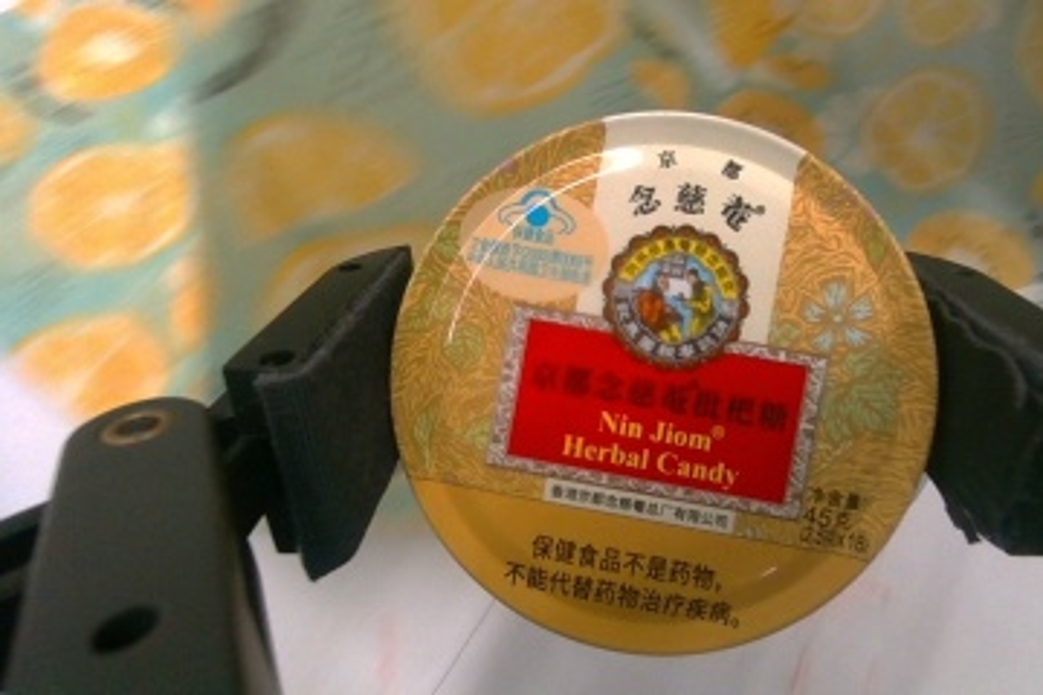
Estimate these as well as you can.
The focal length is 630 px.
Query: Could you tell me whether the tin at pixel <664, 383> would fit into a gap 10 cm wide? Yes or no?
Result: yes
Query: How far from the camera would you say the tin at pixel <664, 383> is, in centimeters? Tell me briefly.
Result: In camera coordinates, the tin at pixel <664, 383> has a depth of 7.2 cm.
